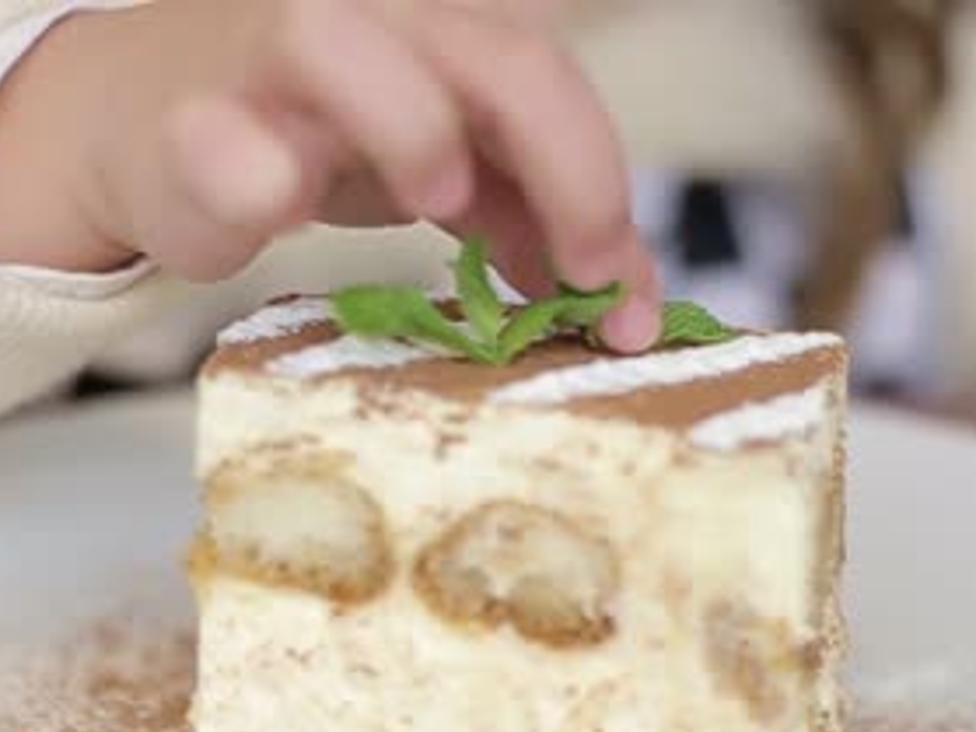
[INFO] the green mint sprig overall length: 5.0 cm
